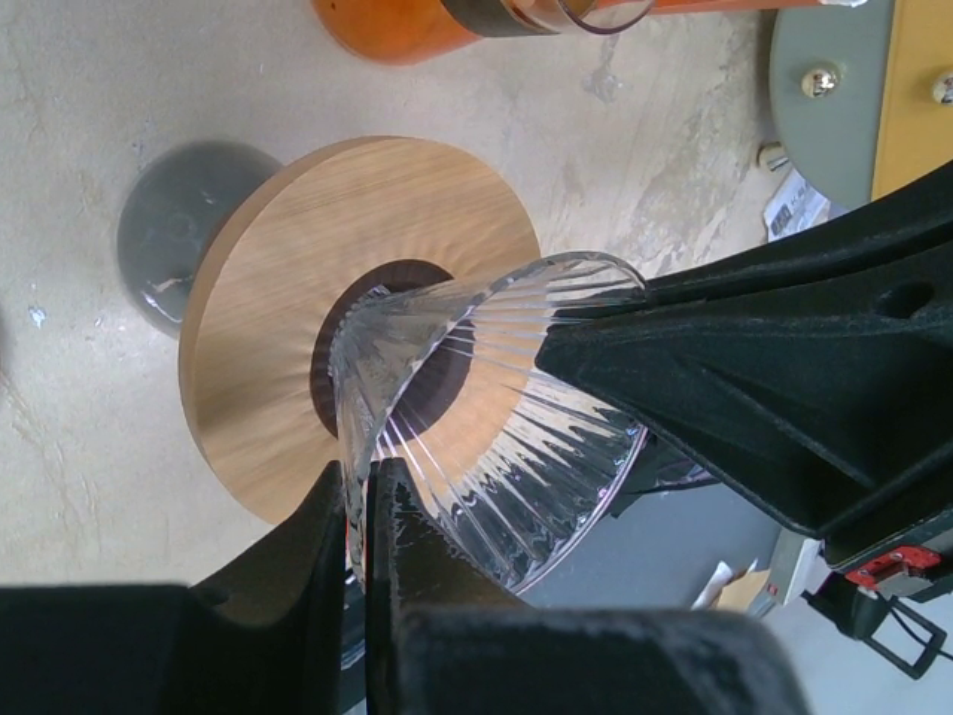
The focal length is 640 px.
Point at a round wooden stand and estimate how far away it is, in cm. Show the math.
Location: (389, 200)
Edges: (193, 434), (465, 154)
Span in pixels = sqrt((465 - 193)^2 + (434 - 154)^2) = 390 px
Actual span: about 10.2 cm
Distance = focal length * actual span / span in pixels = 640 * 10.2 / 390 = 16.7 cm
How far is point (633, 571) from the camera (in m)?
0.649
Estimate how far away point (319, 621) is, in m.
0.094
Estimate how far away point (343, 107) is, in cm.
30.2
